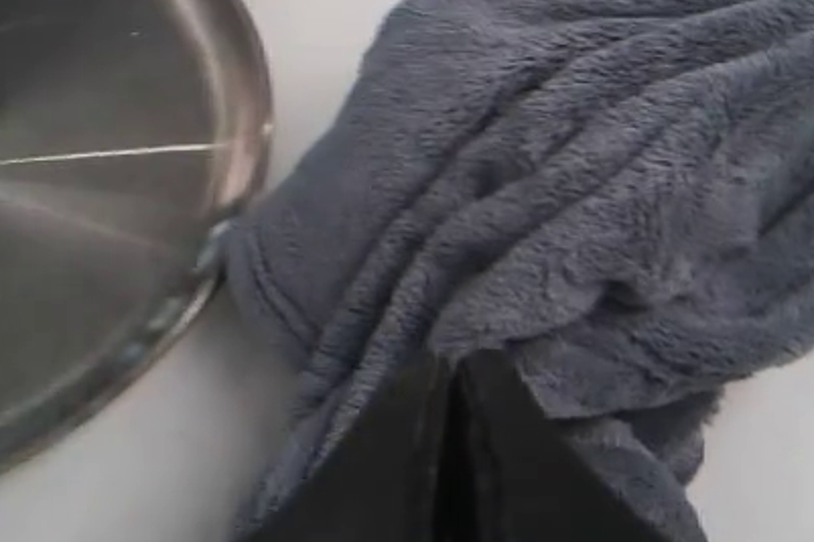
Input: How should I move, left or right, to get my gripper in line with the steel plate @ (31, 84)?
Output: left
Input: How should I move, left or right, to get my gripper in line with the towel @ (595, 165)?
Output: right
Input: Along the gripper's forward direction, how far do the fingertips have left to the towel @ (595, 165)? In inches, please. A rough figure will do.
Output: approximately 5 inches
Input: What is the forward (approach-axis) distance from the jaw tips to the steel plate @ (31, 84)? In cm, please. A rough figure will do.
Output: approximately 28 centimeters
